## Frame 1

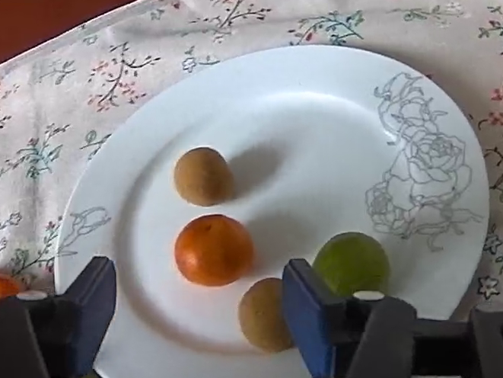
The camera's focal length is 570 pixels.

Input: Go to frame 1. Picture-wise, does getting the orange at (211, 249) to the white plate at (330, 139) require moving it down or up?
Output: Up.
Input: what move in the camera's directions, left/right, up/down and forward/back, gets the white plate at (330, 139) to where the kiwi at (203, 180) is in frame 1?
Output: Left: 6.2 cm, down: 1.9 cm, back: 0.9 cm.
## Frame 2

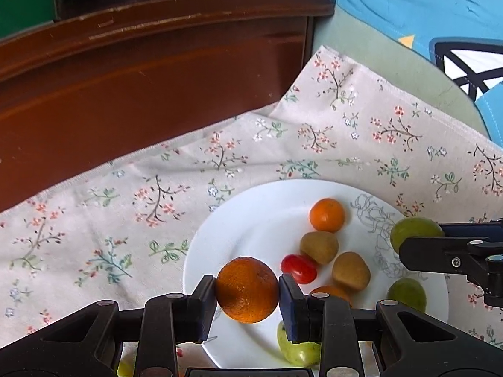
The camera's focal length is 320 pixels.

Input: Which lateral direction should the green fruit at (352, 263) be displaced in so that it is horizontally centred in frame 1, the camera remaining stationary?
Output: Left.
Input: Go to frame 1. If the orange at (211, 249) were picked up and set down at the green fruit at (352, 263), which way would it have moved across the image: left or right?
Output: Right.
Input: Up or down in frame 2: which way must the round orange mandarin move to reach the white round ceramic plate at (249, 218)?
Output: Up.
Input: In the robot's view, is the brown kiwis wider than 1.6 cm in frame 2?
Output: Yes.
